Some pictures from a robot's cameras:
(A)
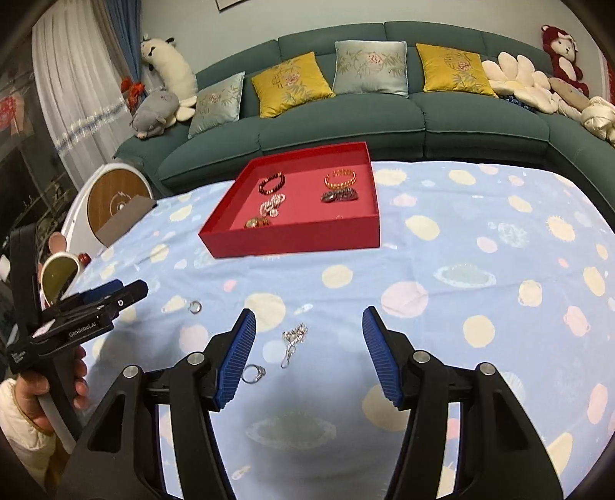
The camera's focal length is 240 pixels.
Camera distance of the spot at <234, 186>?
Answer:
About 0.396 meters.
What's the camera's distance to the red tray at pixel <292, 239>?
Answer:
About 0.283 meters.
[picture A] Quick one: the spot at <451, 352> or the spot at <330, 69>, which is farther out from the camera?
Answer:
The spot at <330, 69>.
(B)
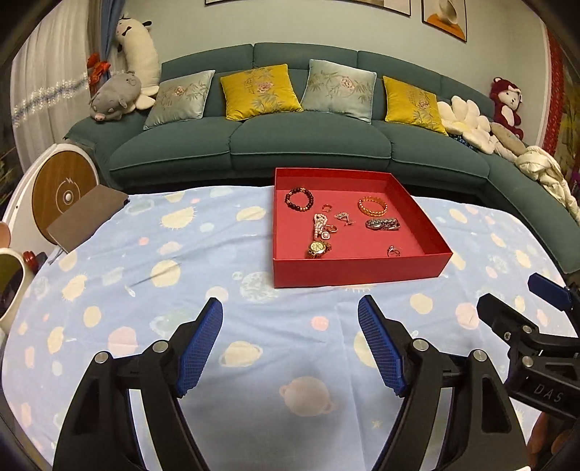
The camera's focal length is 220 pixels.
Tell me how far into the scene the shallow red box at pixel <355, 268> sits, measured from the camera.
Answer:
About 0.247 meters.
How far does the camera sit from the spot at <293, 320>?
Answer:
About 0.234 meters.
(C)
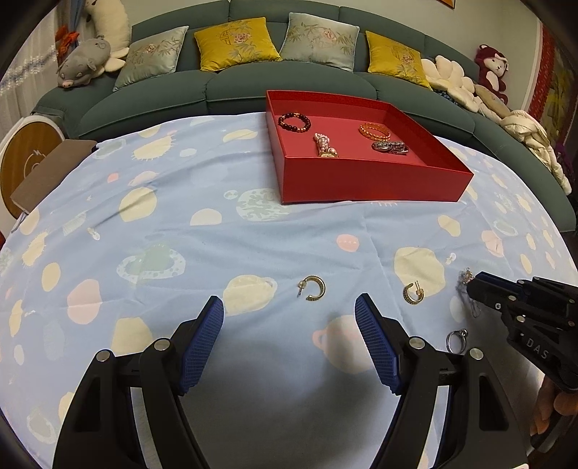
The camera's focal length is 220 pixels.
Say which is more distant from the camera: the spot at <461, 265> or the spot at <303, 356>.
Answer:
The spot at <461, 265>.
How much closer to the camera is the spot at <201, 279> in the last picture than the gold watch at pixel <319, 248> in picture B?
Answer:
0.140 meters.
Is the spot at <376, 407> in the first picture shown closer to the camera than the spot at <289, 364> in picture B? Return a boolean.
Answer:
True
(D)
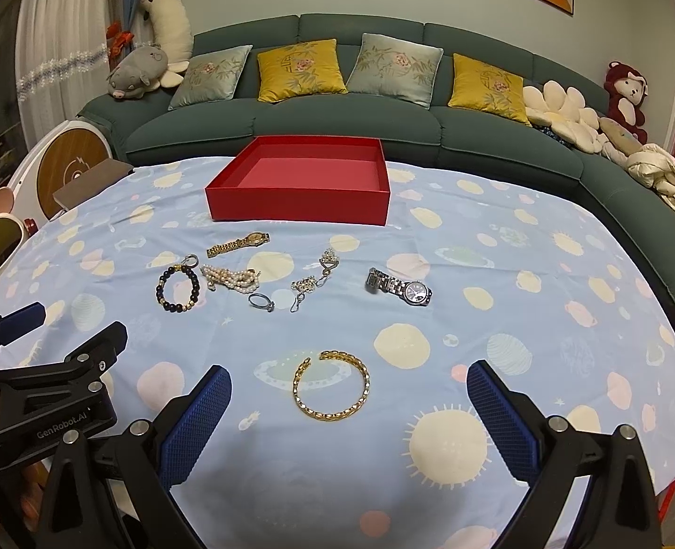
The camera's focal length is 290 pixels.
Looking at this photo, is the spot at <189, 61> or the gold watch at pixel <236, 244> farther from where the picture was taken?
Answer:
The spot at <189, 61>.
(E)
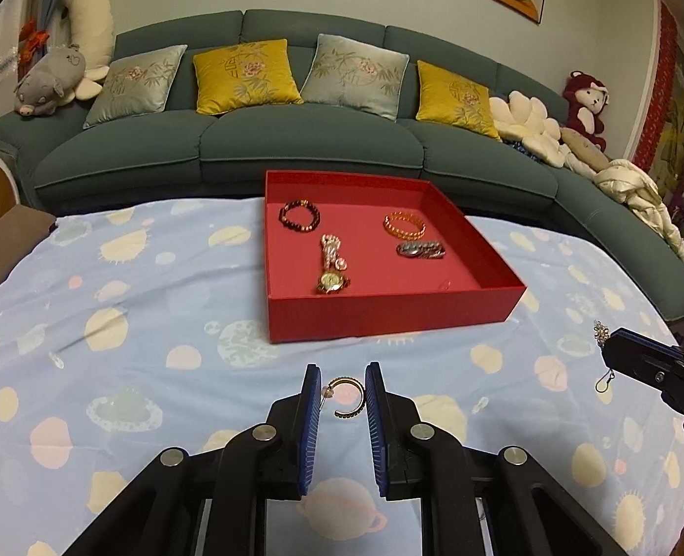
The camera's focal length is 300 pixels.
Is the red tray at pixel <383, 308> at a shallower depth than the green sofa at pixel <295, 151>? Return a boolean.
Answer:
True
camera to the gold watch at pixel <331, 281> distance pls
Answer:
About 0.266 meters.
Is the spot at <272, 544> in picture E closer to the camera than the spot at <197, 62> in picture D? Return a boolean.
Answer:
True
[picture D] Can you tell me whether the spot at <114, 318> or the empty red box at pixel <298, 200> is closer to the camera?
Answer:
The spot at <114, 318>.
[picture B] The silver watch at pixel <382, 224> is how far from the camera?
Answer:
About 0.348 meters.
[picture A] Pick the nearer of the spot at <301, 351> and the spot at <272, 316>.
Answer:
The spot at <301, 351>.
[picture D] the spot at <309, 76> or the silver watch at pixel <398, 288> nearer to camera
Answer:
The silver watch at pixel <398, 288>.
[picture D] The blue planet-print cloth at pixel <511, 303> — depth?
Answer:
About 0.266 meters.
